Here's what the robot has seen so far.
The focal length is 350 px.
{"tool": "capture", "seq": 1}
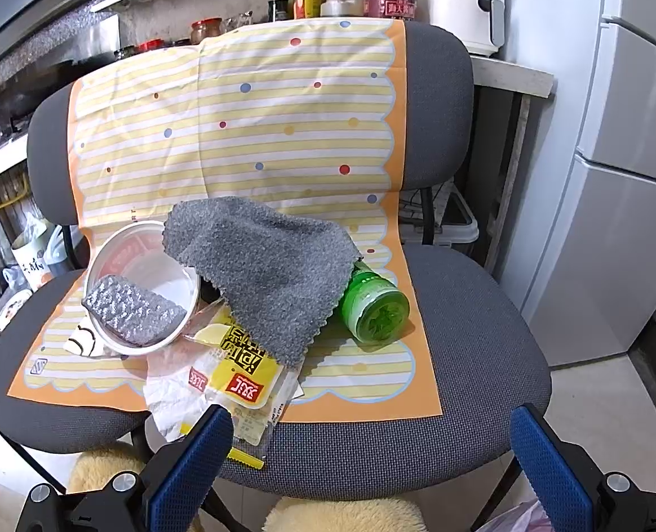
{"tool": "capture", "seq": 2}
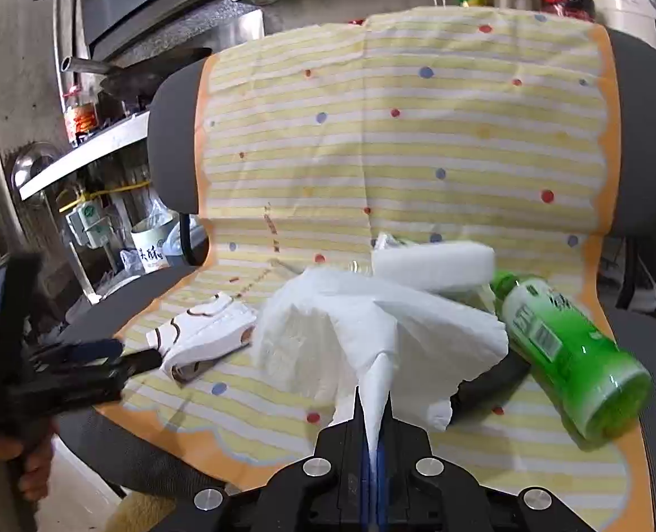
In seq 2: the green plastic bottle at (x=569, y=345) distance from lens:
20.2 centimetres
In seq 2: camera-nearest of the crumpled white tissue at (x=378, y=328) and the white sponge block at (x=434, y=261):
the crumpled white tissue
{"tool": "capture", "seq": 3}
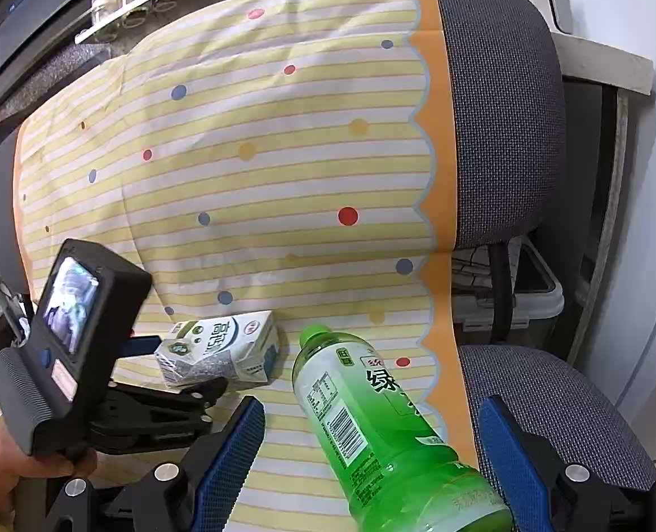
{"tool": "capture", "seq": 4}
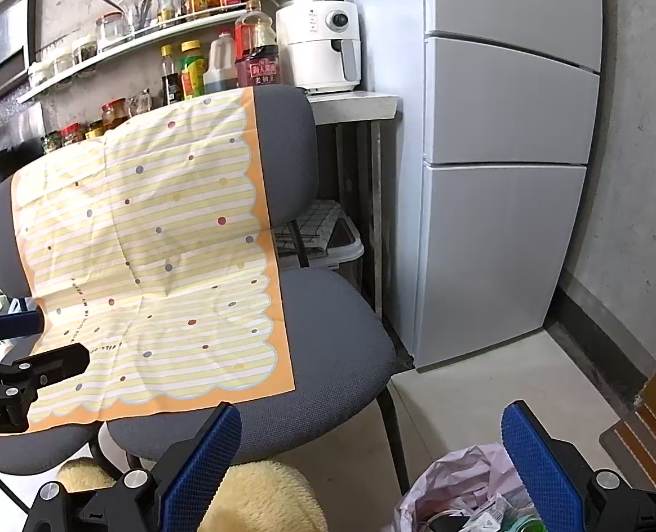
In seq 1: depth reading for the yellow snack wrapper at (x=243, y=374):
29.6 centimetres
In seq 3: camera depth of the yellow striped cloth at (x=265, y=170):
27.2 centimetres
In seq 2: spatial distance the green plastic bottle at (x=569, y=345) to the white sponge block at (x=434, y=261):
12.8 centimetres
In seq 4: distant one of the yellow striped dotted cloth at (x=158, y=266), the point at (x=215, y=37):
the point at (x=215, y=37)
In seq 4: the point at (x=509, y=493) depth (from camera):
44.7 centimetres
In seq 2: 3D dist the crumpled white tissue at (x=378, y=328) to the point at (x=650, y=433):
25.6 centimetres
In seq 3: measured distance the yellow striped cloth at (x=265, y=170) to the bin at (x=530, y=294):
43.2 centimetres
